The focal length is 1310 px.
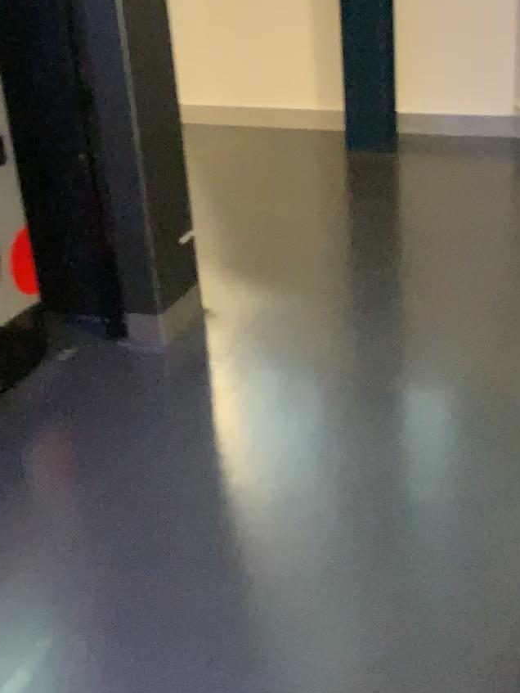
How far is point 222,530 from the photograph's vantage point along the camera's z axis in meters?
2.58

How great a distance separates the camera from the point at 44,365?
3.38m

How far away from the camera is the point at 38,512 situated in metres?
2.70

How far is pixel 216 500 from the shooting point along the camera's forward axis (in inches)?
106

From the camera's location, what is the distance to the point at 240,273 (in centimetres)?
379

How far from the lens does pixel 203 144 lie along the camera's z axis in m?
4.93

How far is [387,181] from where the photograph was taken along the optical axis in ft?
14.8

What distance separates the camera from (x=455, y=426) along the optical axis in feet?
9.50

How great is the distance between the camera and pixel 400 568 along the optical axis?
2423mm
